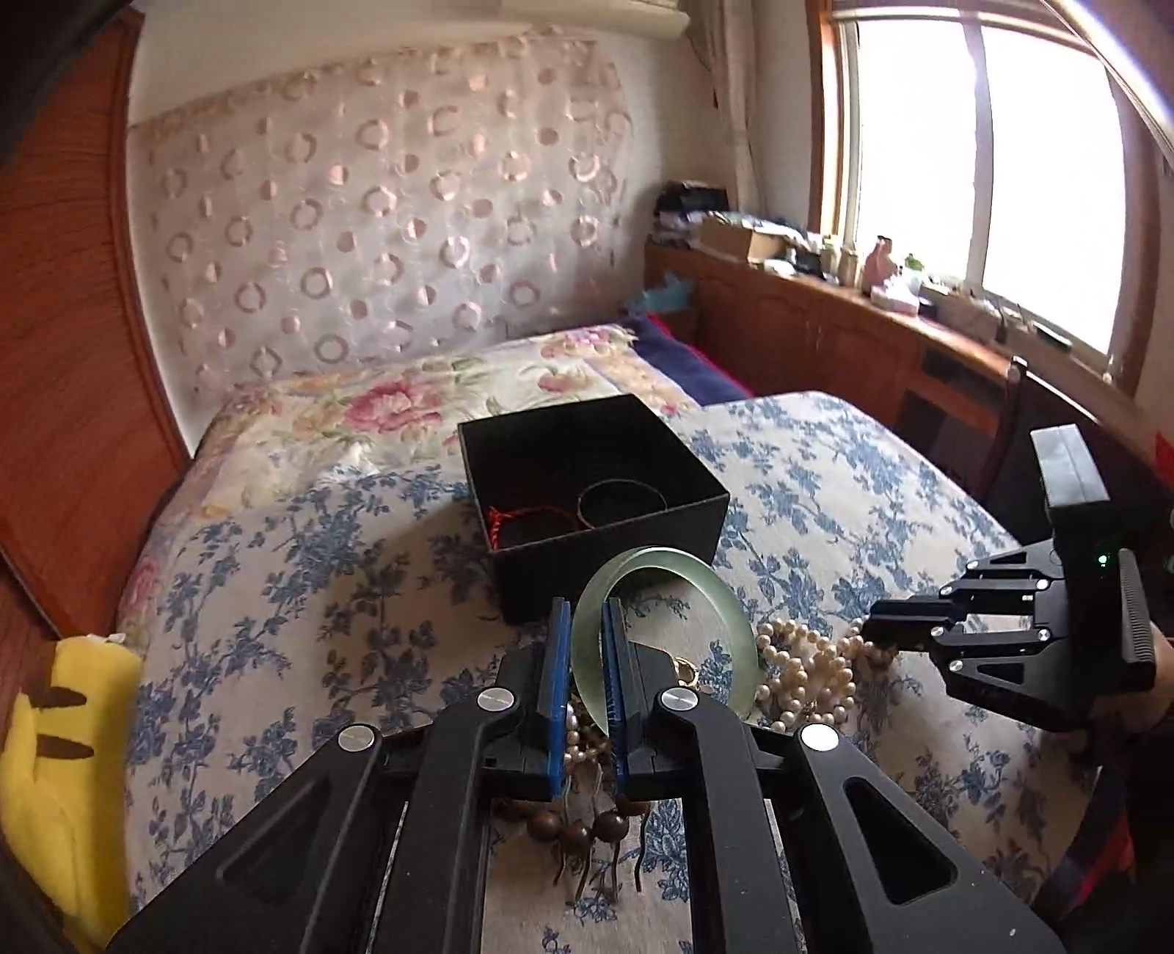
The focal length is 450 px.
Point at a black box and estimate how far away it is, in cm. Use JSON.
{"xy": [544, 455], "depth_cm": 31.8}
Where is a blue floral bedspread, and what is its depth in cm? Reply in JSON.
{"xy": [315, 610], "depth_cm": 23.7}
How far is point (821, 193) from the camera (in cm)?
143.5
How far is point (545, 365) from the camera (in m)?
1.258
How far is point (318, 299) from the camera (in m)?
1.601
